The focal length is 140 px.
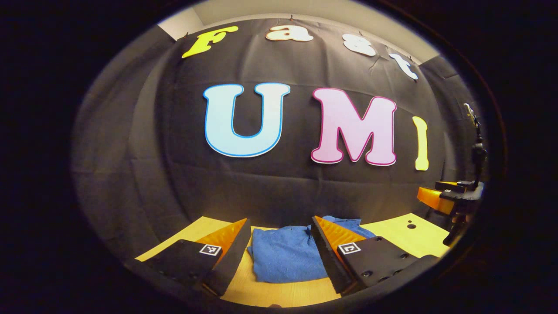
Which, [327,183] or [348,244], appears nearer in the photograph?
[348,244]

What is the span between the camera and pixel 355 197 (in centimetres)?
42.4

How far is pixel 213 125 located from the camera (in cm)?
42.9

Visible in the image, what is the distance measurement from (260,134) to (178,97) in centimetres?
44.3

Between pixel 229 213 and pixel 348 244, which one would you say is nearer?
pixel 348 244

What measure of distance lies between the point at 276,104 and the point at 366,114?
301mm

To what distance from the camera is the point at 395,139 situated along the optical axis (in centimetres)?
36.5

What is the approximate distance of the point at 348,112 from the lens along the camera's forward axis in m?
0.381

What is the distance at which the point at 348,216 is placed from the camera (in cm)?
43.6

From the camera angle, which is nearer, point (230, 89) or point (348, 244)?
point (348, 244)

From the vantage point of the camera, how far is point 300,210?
44.4cm

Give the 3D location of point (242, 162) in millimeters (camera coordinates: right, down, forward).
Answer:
(-117, 7, 439)

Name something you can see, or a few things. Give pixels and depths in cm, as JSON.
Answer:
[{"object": "folded blue garment", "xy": [283, 257], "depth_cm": 26.9}]

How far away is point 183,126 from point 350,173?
2.108 ft

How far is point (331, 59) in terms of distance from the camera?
1.180ft

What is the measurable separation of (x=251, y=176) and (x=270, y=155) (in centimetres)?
10.2

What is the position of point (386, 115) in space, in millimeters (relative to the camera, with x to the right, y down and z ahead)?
(378, -177, 358)

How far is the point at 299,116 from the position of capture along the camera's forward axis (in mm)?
403
